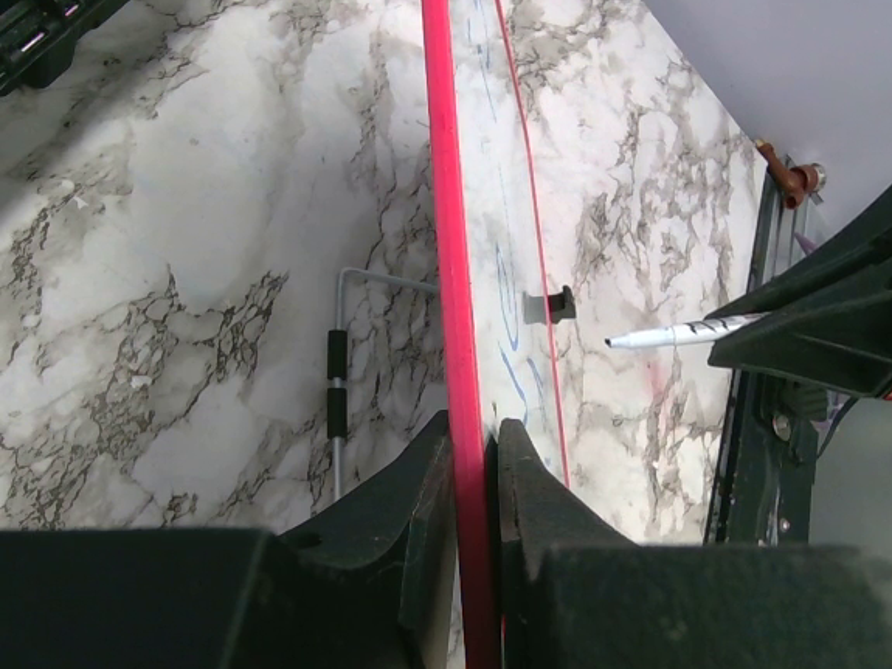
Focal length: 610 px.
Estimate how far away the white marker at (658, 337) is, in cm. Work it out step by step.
Real size ≈ 6.4 cm
Opposite edges: (607, 345), (747, 325)
Apparent size = sqrt((747 - 607)^2 + (345 - 325)^2) = 141 px
Depth = focal length * real size / apparent size = 610 * 6.4 / 141 = 27.7 cm
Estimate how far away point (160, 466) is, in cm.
26.7
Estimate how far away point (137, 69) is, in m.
0.305
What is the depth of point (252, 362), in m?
0.303
